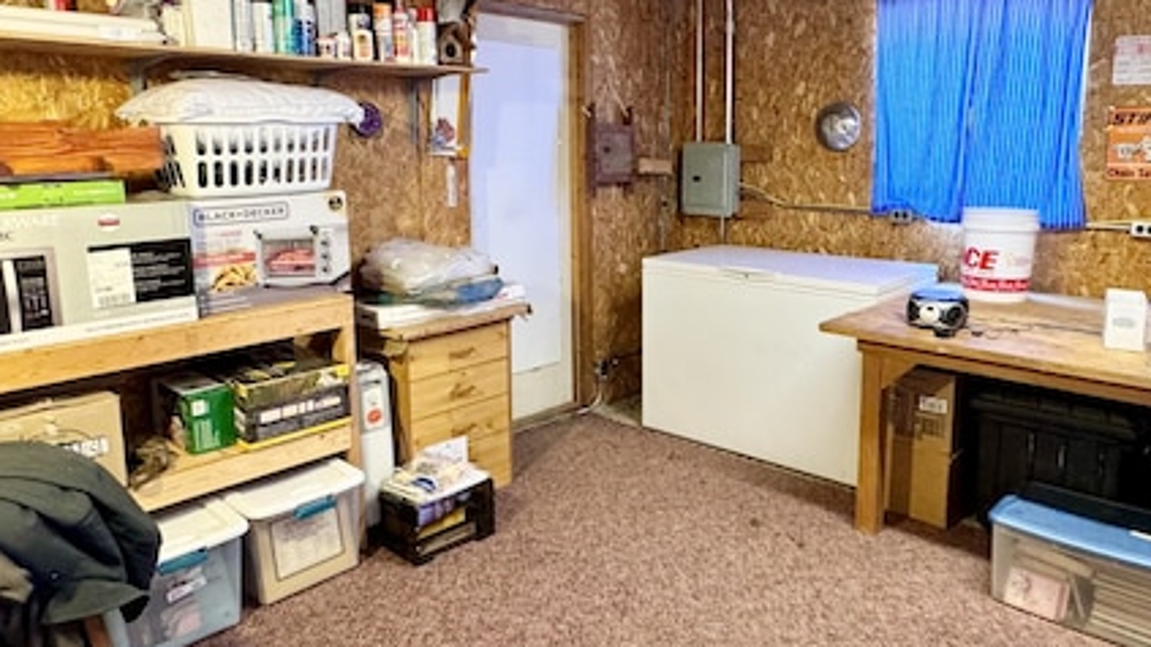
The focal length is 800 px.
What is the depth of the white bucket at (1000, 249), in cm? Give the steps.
Opposite edges: (1000, 207), (1000, 302)
Physical size ≈ 36.1 cm
Size in pixels = 302 − 207 = 95 px
Depth = focal length × physical size ÷ size in pixels = 800 × 36.1 ÷ 95 = 304.0 cm
